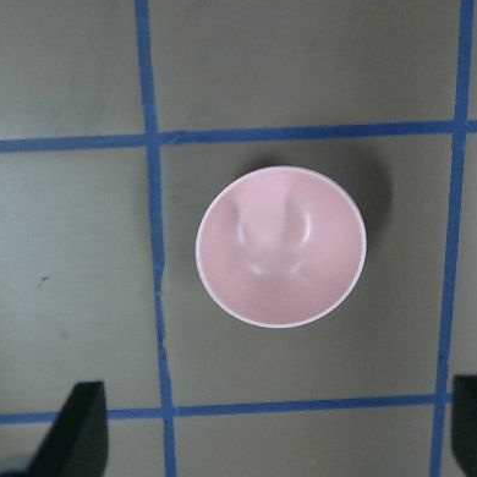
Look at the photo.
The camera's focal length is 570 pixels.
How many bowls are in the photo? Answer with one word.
One

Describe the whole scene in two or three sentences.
An empty pink bowl sits on a grey surface marked with a grid of blue lines. Dark gripper fingertips show at the lower left and lower right corners, and the bowl casts a soft shadow.

Could you work out how far sideways the hand needs to shift to line up with the bowl at column 280, row 247?
Right by 0.9 inches

Tell me the along-axis distance from the gripper's tips to the bowl at column 280, row 247.
Roughly 11.5 inches

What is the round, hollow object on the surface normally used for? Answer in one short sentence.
It is normally used for holding food.

